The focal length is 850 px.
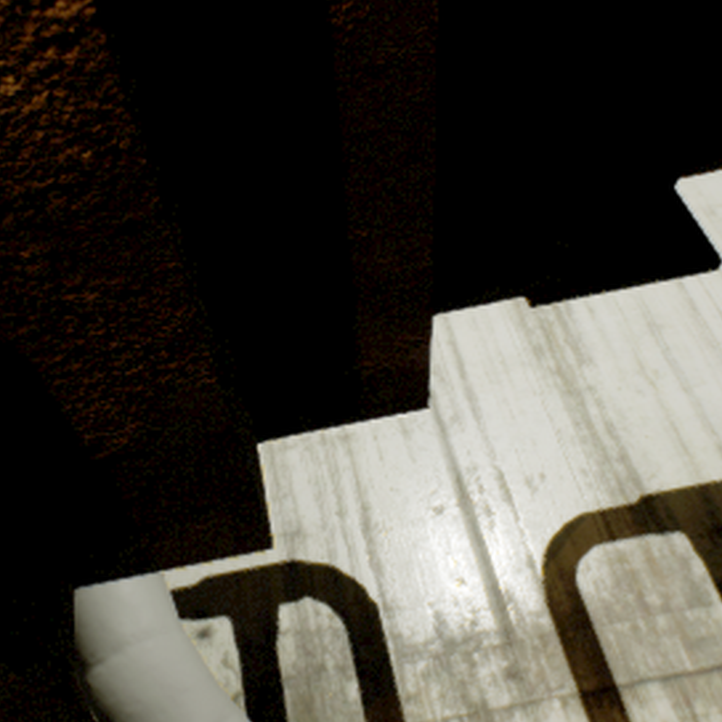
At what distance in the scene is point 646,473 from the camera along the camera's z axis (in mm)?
5039

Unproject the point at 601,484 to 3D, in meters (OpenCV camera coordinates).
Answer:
(1.31, 0.67, 5.01)

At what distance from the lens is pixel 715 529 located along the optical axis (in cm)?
484

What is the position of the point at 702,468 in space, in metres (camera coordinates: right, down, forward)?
(1.87, 0.57, 5.05)

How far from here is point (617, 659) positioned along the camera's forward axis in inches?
177

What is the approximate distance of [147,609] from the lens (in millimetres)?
3647

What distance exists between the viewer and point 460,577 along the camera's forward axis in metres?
4.74

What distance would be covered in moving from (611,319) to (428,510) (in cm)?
179

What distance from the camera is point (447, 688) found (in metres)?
4.43

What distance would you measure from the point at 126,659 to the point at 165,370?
2.75 m

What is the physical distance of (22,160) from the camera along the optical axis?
816mm

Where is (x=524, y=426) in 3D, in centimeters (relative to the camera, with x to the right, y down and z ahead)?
(94, 36, 524)

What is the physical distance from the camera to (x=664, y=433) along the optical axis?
17.0 ft

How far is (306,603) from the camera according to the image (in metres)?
4.68

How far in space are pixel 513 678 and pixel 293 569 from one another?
4.08ft
